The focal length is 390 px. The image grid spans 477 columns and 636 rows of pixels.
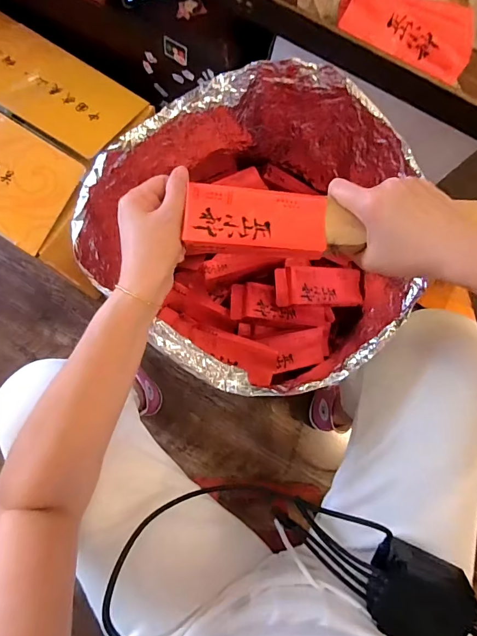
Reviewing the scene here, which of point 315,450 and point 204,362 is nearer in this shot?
point 204,362

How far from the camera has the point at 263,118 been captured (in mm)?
508

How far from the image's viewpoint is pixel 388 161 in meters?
0.455

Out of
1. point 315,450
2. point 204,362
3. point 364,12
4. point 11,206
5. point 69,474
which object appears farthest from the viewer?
point 315,450

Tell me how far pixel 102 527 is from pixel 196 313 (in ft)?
0.943

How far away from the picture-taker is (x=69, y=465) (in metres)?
0.309

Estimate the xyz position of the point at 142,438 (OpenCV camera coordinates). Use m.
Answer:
(-0.114, 0.140, 0.448)

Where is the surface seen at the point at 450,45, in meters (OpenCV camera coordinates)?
(0.244, -0.316, 0.458)

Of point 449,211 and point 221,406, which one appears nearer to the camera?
point 449,211

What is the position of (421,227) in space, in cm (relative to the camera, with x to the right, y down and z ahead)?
(14.1, -7.0, 30.9)

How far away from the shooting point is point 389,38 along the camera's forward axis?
1.465ft

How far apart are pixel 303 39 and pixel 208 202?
318 millimetres

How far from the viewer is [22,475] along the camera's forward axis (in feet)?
0.997

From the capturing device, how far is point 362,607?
1.345 feet

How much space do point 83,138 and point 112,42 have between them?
6.09 inches

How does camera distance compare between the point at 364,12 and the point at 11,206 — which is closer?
the point at 364,12

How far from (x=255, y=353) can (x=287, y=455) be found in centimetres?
41.7

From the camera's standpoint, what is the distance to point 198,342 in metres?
0.511

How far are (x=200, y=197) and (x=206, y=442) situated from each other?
630 millimetres

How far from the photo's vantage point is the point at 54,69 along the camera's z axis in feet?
1.931

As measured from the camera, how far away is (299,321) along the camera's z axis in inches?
21.69

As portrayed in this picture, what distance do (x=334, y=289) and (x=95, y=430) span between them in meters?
0.384

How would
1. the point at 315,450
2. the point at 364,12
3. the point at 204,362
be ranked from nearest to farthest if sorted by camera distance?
1. the point at 204,362
2. the point at 364,12
3. the point at 315,450
